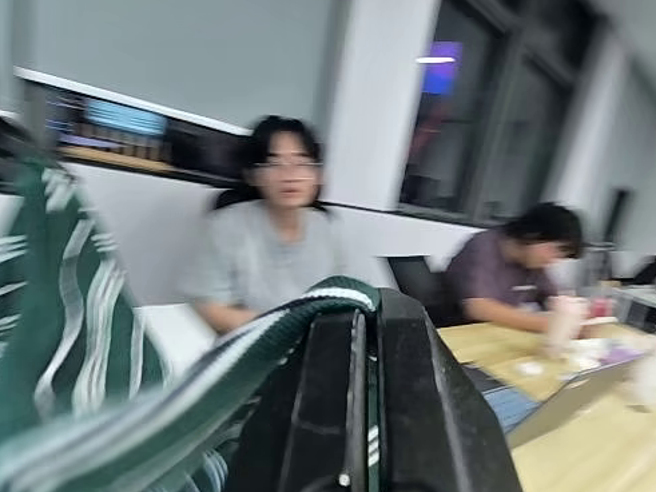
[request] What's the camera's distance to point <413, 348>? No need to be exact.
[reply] Maybe 67 mm.
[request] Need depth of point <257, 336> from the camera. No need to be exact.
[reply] It's roughly 85 mm from the lens.
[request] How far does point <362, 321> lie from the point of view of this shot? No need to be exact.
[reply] I'd estimate 77 mm.
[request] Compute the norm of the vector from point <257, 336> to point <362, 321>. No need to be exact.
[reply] Roughly 24 mm.
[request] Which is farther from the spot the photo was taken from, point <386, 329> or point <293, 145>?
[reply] That's point <293, 145>.
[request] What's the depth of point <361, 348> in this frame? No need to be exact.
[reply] About 70 mm from the camera.
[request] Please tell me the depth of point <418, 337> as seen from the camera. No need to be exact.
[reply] About 70 mm.
